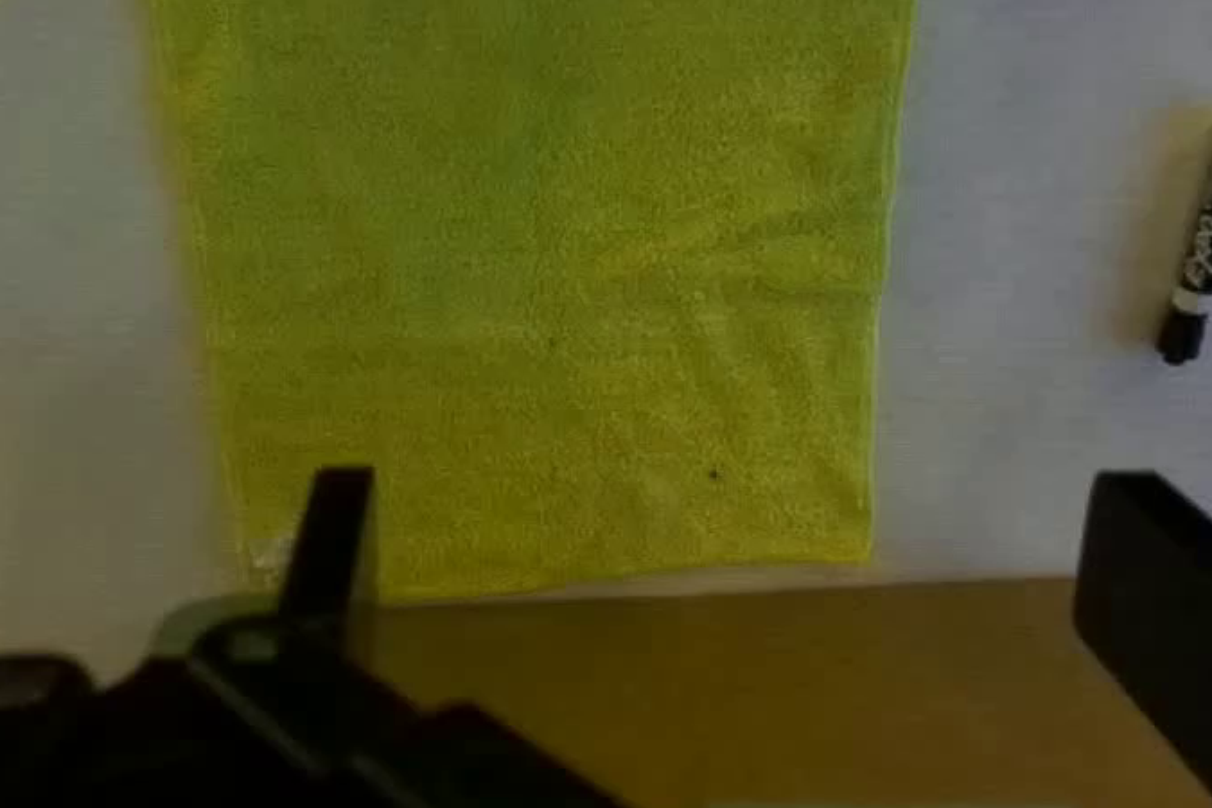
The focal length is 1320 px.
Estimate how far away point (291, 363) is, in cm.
62.9
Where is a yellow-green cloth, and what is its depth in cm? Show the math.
Position in the image: (539, 42)
Edges: (190, 240), (893, 178)
Span in pixels = √((893 − 190)² + (240 − 178)²) = 706 px
Physical span ≈ 31.8 cm
Distance from the camera = focal length × physical span ÷ span in pixels = 1320 × 31.8 ÷ 706 = 59.5 cm
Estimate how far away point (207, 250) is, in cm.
60.3
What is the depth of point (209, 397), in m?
0.638
